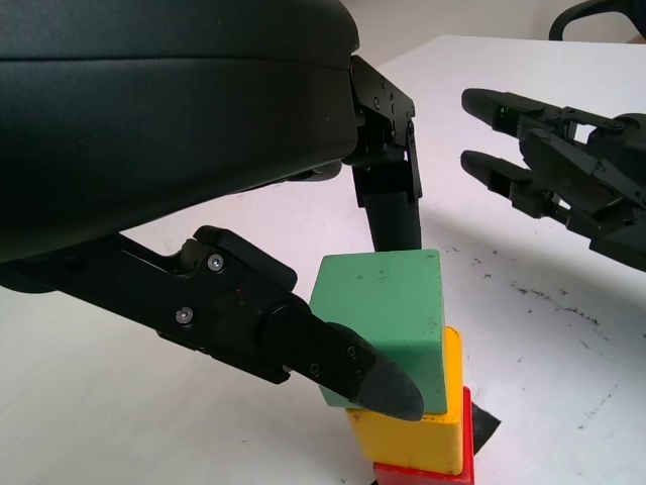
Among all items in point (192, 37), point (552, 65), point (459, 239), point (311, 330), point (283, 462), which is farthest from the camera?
point (552, 65)

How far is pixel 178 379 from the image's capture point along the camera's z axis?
0.983 ft

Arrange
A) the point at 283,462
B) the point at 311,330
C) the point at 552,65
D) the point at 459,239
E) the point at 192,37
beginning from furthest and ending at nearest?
1. the point at 552,65
2. the point at 459,239
3. the point at 283,462
4. the point at 311,330
5. the point at 192,37

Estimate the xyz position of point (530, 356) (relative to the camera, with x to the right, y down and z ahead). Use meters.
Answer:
(0.134, 0.075, 0.252)

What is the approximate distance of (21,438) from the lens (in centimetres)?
29.8

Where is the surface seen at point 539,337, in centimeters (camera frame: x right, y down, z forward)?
(14.3, 6.5, 25.9)

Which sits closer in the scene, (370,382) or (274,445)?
(370,382)

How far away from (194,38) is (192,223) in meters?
0.410

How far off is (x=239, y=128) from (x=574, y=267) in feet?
1.002

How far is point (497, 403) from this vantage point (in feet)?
0.780

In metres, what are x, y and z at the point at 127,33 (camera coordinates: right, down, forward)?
(-0.025, -0.026, 0.051)

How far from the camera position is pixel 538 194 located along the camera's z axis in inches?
9.62

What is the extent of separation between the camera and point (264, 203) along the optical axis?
43.7 cm

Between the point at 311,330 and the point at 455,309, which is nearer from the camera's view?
the point at 311,330

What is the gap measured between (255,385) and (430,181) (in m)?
0.257

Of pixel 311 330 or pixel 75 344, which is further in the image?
pixel 75 344

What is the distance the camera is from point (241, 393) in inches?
11.01

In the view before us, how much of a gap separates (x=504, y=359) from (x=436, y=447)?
0.380ft

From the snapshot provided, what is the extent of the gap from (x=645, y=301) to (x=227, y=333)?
0.293 meters

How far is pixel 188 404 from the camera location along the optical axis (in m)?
0.284

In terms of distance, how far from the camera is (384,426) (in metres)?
0.160

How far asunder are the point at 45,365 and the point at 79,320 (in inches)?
1.84

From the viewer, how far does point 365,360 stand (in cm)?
10.6
